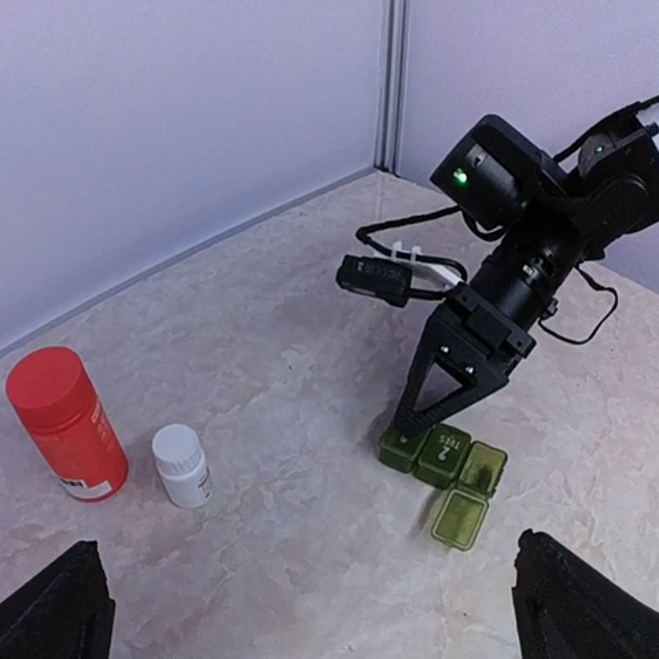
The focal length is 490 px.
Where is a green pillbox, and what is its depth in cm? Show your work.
Pixel: (442, 459)
Endpoints: (424, 447), (462, 465)
Size in pixels = sqrt((462 - 424)^2 + (465 - 447)^2) = 42 px
Physical size ≈ 2.9 cm
Depth = focal length * physical size / size in pixels = 490 * 2.9 / 42 = 33.8 cm
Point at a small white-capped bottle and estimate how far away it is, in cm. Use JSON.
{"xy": [180, 459], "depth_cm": 27.8}
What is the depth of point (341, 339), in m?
0.44
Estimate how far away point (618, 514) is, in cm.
29.2
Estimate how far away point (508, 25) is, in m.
0.55
